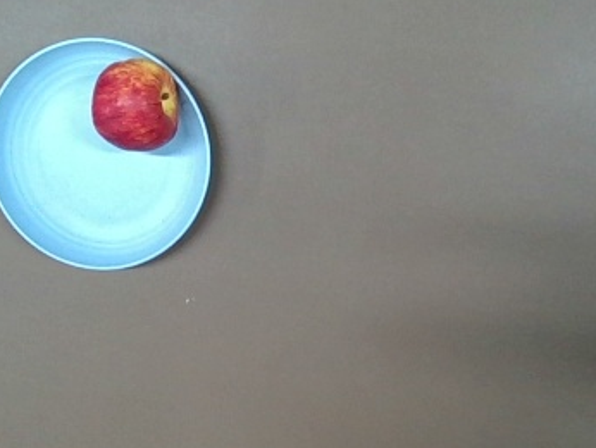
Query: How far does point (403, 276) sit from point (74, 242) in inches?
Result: 11.9 inches
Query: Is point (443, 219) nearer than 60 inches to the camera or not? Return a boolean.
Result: True
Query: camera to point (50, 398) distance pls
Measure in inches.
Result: 25.3 inches
